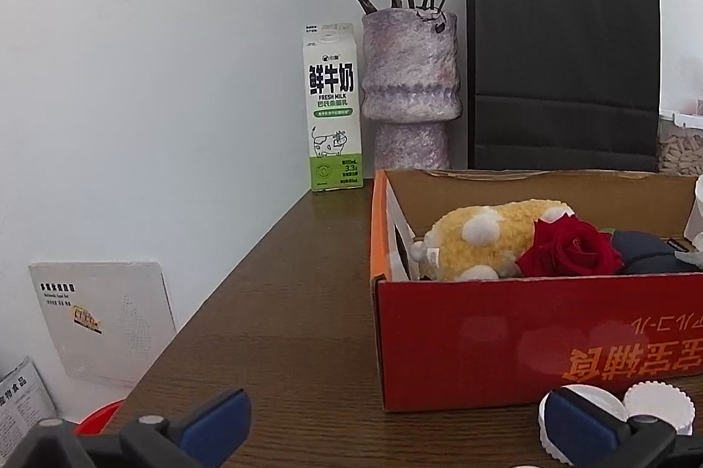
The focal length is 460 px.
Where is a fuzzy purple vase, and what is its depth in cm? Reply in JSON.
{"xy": [410, 83], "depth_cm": 53.4}
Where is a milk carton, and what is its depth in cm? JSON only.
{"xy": [328, 46], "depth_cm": 55.0}
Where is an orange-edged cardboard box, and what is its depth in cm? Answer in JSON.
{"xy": [455, 345], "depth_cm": 19.7}
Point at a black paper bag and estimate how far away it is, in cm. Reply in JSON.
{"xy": [562, 38], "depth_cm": 50.8}
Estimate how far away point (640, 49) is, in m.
0.487
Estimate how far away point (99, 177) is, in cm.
75.0
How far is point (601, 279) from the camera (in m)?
0.182
